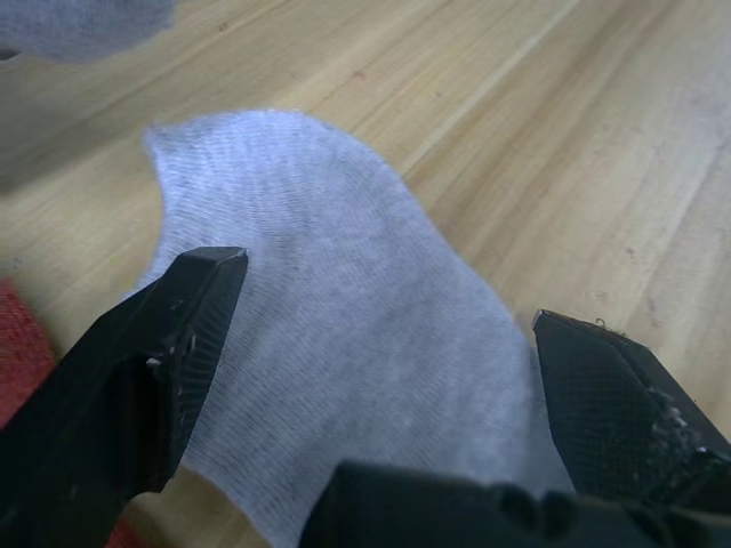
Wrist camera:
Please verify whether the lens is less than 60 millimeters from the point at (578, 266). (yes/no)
No.

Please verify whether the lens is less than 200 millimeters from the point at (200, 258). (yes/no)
Yes.

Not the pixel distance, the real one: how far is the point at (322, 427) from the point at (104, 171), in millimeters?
105 millimeters.

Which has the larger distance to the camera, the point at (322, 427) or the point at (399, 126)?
The point at (399, 126).

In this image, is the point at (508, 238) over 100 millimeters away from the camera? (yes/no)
Yes.

